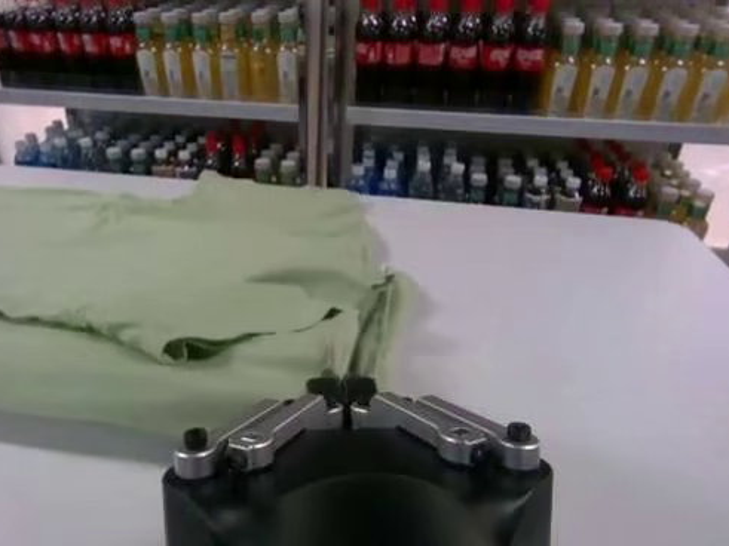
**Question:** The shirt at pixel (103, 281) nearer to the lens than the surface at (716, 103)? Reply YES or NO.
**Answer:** YES

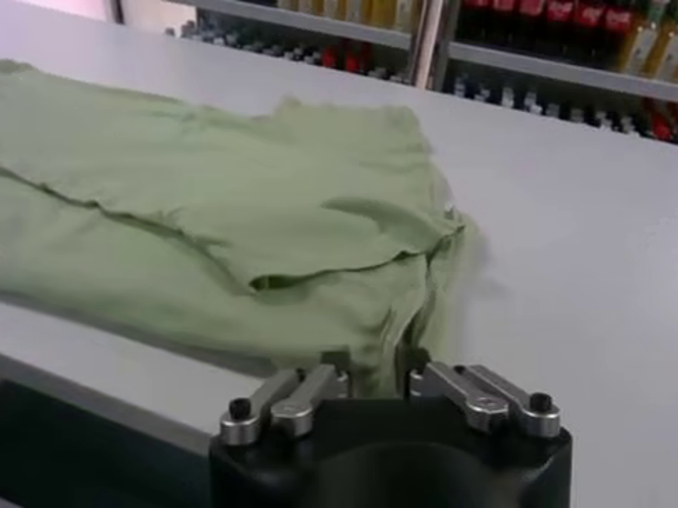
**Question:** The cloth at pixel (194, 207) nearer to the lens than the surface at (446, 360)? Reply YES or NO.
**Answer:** NO

